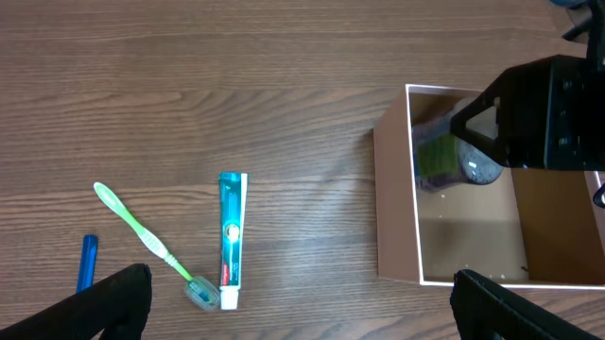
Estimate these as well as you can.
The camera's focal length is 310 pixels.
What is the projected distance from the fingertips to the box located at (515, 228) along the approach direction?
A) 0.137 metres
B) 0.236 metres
B
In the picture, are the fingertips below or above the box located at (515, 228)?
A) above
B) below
B
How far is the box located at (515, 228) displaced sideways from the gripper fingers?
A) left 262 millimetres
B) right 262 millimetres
B
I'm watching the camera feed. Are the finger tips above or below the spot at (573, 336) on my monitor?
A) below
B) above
B
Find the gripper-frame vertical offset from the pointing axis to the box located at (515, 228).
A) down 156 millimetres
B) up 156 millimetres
A
